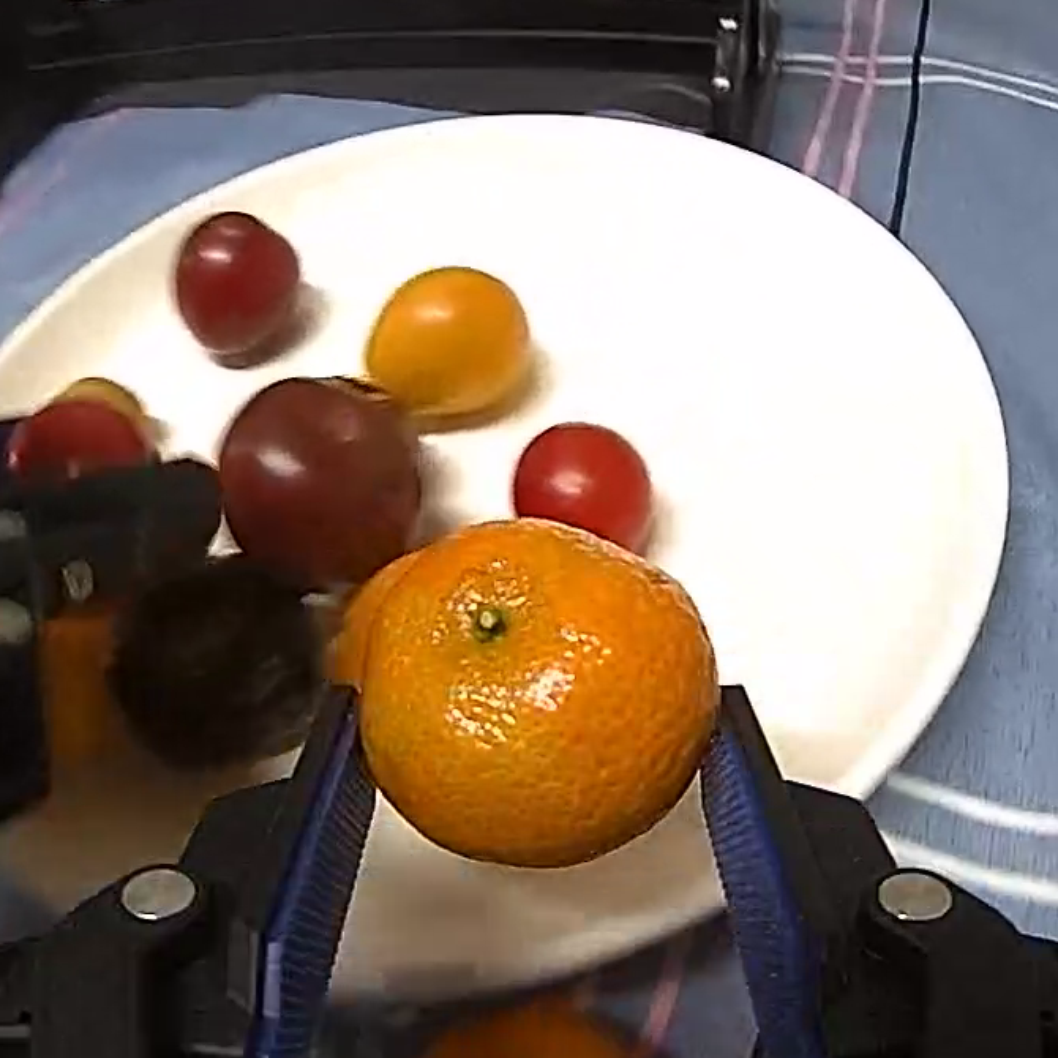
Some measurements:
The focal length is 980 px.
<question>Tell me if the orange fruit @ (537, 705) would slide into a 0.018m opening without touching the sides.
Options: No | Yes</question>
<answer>No</answer>
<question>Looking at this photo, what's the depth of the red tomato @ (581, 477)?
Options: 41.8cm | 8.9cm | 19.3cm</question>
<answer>19.3cm</answer>
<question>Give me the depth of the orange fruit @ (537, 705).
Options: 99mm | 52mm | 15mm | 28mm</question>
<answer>99mm</answer>
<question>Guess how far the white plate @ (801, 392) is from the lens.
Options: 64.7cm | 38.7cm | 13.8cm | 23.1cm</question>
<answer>23.1cm</answer>
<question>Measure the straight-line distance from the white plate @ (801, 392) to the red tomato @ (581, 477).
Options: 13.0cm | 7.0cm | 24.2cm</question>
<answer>7.0cm</answer>
